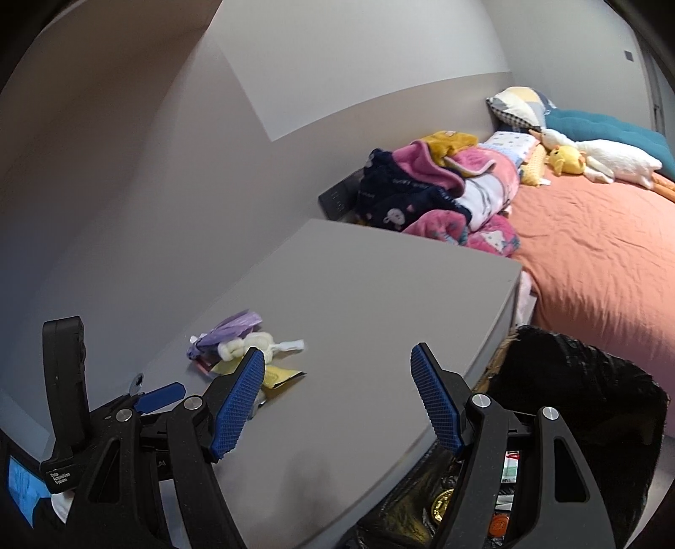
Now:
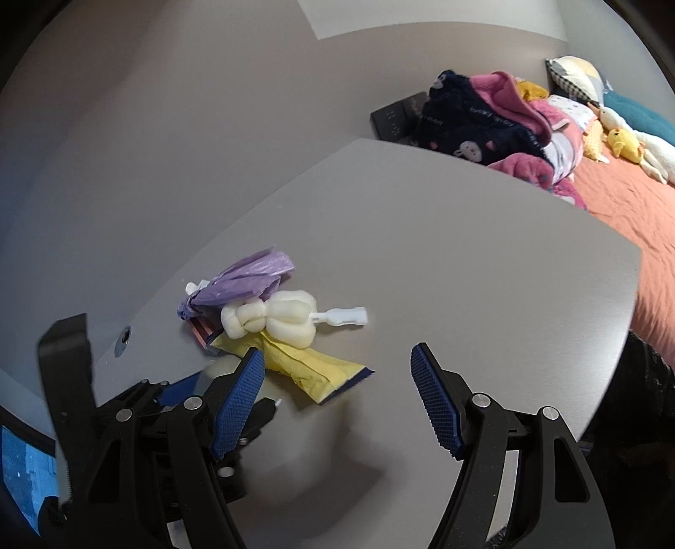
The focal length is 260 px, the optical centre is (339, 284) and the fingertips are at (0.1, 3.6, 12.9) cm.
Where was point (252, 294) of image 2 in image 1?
[235, 334]
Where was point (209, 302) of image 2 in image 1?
[209, 342]
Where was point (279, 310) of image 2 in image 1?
[250, 342]
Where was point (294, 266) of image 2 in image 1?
[262, 320]
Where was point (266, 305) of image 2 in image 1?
[244, 340]
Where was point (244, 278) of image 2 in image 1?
[231, 328]
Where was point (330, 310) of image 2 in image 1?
[282, 342]
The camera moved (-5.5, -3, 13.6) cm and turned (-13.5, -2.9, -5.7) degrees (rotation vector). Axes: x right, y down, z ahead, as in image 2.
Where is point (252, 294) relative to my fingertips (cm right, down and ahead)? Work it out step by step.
Same point in image 1: (235, 334)
Lens distortion: too large to triangulate
Estimated depth: about 18.0 cm
Right of the camera: about -6.3 cm
Down from the camera: about 0.8 cm
From the fingertips = (right, down, depth) - fingertips = (-6.3, 0.8, 18.0) - (0.1, 3.6, 12.9) = (-6.4, -2.8, 5.1) cm
Would the fingertips close on that exact spot? no
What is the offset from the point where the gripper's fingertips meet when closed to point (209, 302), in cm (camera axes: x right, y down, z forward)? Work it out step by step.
Same point in image 1: (209, 342)
Lens distortion: too large to triangulate
Estimated depth: about 20.5 cm
Right of the camera: about -11.3 cm
Down from the camera: about 1.6 cm
From the fingertips = (right, down, depth) - fingertips = (-11.3, 1.6, 20.5) - (0.1, 3.6, 12.9) = (-11.4, -2.0, 7.6) cm
Would the fingertips close on that exact spot? no
